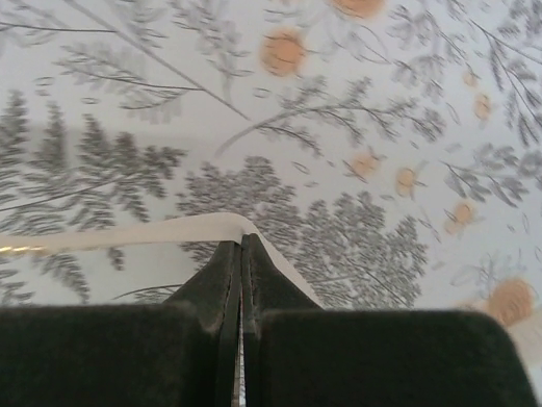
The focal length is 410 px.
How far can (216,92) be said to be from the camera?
0.17 m

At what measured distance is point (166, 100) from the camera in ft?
0.53

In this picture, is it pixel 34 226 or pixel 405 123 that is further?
pixel 405 123

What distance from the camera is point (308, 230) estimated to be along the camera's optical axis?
0.646ft

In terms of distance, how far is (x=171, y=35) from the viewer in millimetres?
161

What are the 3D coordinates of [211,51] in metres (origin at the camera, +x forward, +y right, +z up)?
(0.169, -0.025, 0.064)

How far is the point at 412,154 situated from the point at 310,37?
0.08 m

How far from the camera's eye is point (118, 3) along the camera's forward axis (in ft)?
0.50

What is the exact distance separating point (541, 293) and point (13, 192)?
308 millimetres

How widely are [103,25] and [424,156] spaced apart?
0.556ft

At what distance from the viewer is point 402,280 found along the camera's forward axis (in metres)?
0.23

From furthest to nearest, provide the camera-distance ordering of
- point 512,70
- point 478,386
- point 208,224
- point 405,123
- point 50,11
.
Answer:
point 512,70 → point 405,123 → point 208,224 → point 50,11 → point 478,386

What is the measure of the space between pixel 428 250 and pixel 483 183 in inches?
2.15

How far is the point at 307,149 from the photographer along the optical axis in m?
0.19

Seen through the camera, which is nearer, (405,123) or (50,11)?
(50,11)

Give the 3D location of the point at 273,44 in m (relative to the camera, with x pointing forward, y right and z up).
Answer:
(0.180, 0.001, 0.071)

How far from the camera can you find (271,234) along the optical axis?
0.619ft

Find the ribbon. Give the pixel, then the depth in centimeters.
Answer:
(72, 238), 15.3 centimeters
